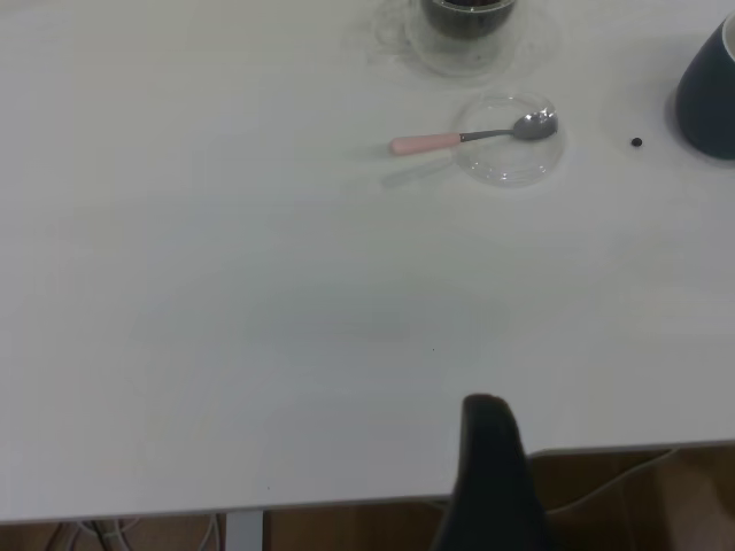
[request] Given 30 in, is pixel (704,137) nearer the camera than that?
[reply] yep
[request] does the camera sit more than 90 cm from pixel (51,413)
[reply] nope
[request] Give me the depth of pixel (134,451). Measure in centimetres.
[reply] 46.5 cm
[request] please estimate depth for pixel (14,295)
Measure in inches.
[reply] 20.2 in
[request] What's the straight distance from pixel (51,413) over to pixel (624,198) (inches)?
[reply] 17.3 in
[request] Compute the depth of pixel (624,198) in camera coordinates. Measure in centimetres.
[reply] 54.2 cm
